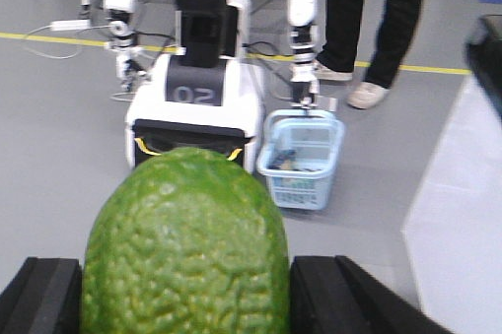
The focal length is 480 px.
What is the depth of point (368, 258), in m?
1.547
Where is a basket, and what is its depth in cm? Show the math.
Location: (301, 193)
Opposite edges: (287, 208), (309, 107)
Size in the image = sqrt((309 - 287)**2 + (208 - 107)**2) = 103 px
Physical size ~ 34.7 cm
Distance from the camera = focal length * physical size / size in the image = 480 * 34.7 / 103 = 161.7 cm
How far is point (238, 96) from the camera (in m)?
1.680
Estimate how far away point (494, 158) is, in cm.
78.4
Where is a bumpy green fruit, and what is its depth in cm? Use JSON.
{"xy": [186, 286], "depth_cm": 9.9}
